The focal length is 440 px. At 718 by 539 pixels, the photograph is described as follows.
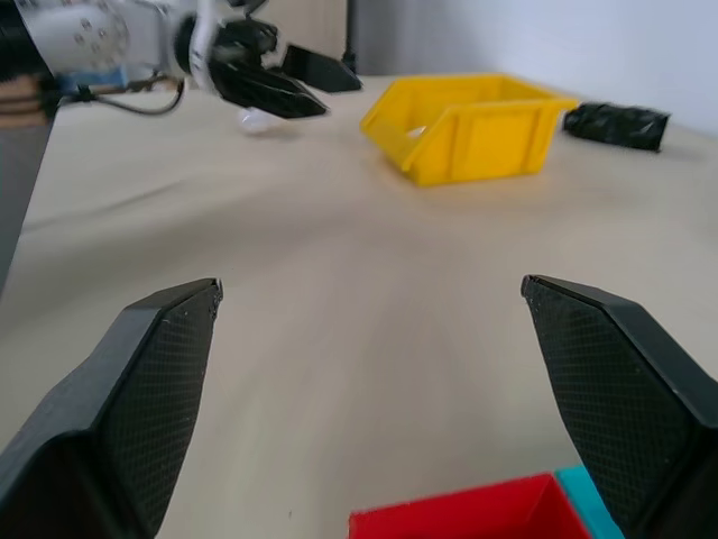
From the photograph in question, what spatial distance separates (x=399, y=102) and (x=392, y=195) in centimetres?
14.2

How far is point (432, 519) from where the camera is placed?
15.2 cm

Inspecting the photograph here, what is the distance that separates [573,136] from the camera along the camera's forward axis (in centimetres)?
60.4

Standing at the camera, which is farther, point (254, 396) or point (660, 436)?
point (254, 396)

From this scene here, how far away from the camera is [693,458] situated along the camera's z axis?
0.057 m

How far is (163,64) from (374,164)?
0.744 ft

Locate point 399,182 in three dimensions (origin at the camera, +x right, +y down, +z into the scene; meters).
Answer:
(0.047, -0.086, 0.445)

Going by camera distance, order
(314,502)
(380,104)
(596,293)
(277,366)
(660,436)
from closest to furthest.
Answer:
(660,436)
(596,293)
(314,502)
(277,366)
(380,104)

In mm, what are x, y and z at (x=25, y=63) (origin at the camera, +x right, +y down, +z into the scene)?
(-228, -142, 305)

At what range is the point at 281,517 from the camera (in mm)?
170

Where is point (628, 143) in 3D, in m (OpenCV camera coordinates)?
(0.360, -0.163, 0.574)

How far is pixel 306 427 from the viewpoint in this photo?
0.674ft

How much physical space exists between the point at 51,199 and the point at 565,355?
437mm

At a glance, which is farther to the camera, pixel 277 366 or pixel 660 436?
pixel 277 366

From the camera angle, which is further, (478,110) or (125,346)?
(478,110)

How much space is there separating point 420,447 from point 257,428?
7.5 cm

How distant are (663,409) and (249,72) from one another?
13.27 inches

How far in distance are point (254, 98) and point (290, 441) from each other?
253mm

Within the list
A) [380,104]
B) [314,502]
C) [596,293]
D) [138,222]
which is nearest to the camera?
[596,293]

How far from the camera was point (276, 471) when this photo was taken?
0.612 feet

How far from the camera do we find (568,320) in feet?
0.277

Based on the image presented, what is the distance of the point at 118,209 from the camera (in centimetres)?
37.7

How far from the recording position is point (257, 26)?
1.108ft
